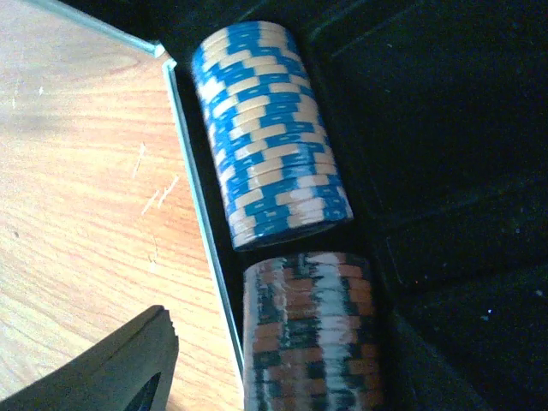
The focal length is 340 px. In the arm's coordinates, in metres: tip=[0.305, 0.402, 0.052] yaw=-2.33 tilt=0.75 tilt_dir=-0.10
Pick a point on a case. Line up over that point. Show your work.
Case: at (431, 87)
Going straight down, the gripper lands at: (278, 323)
Error right in the image ~ 0.040 m
Error up in the image ~ 0.074 m
Image right, in the arm's axes = (cos(yaw), sin(yaw)) = (cos(-2.33), sin(-2.33)) = (-0.688, -0.725)
Image up, in the arm's axes = (-sin(yaw), cos(yaw)) = (0.725, -0.688)
Move = error right * image right + error up * image up = 0.040 * (-0.688, -0.725) + 0.074 * (0.725, -0.688) = (0.026, -0.080) m
Goal = tip + move = (0.305, 0.402) + (0.026, -0.080) = (0.331, 0.322) m
Length of the move = sqrt(0.026**2 + (-0.080)**2) = 0.084 m
Lined up before moving (within 0.02 m)? 0.084 >= 0.02, so no
